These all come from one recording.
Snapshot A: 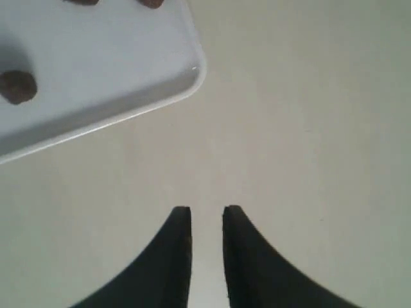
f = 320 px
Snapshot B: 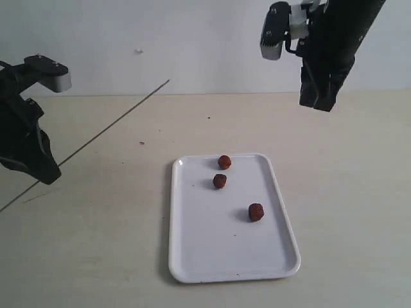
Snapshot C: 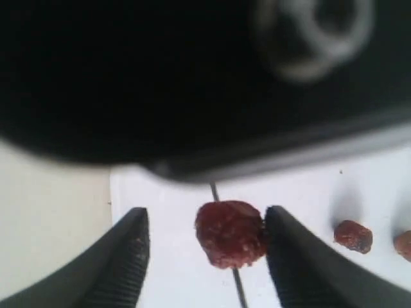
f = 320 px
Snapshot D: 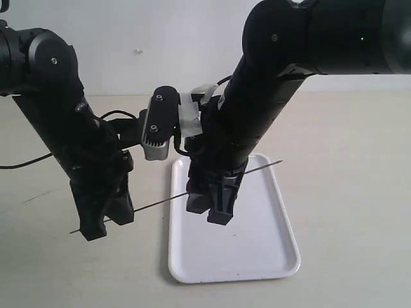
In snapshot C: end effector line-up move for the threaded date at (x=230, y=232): Right: 1 cm, down: 0 cm.
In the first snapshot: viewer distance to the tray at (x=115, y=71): 27 cm.
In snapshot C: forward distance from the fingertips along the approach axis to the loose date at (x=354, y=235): 10 cm.
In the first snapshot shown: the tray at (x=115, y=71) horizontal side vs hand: Left.
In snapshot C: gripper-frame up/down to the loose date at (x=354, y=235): Down: 8 cm.
